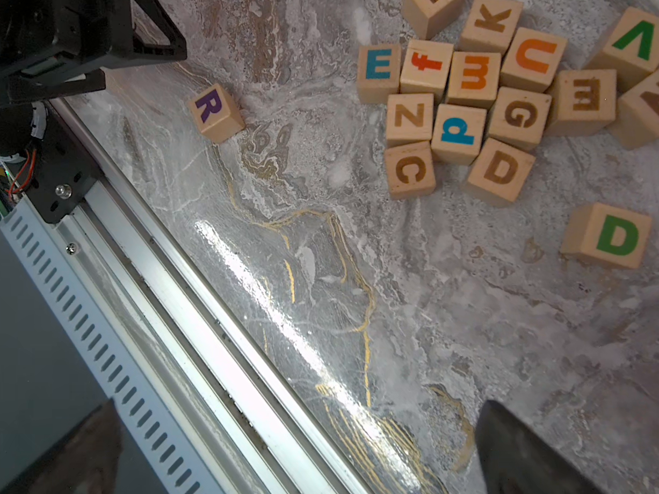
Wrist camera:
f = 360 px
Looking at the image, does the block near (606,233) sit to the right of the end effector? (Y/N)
Y
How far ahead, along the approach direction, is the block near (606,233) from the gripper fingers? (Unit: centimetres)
12.2
